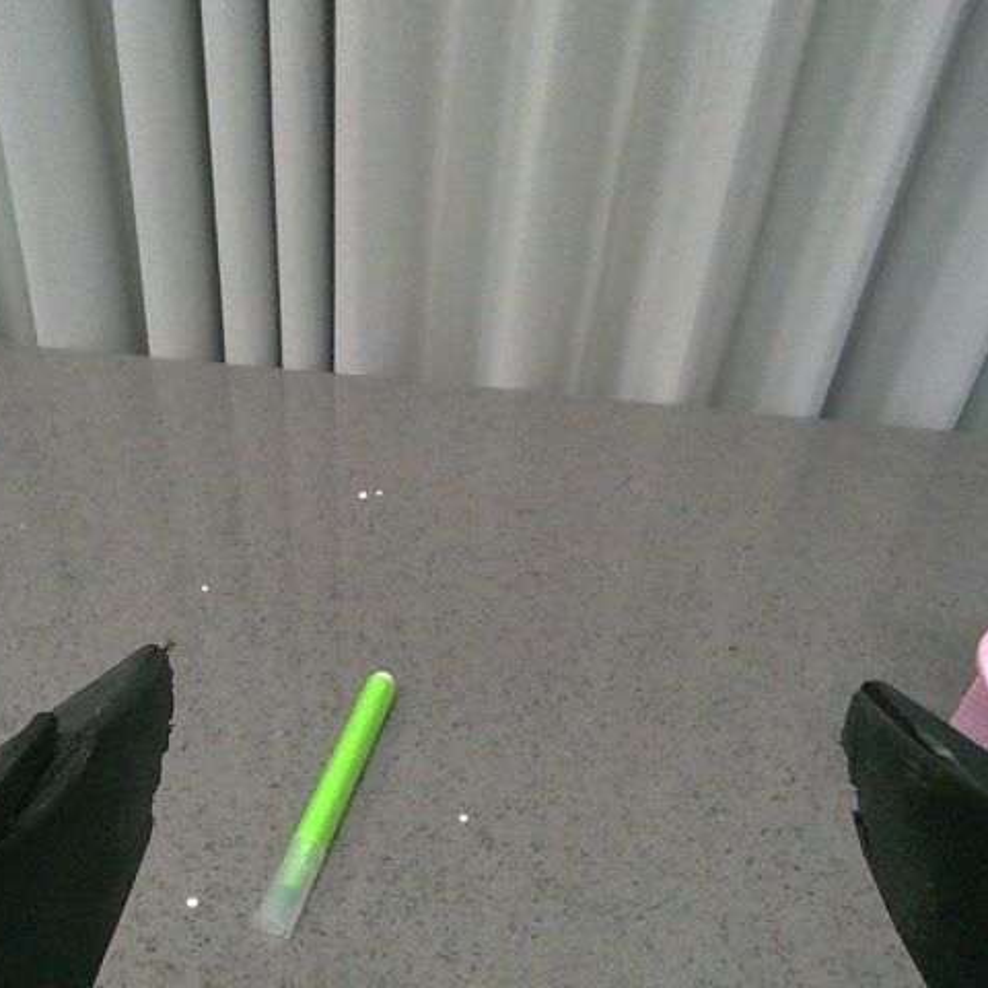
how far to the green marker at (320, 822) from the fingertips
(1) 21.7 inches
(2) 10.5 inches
2
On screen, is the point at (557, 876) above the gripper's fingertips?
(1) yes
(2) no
2
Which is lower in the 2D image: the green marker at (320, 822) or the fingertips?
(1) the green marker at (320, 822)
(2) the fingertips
1
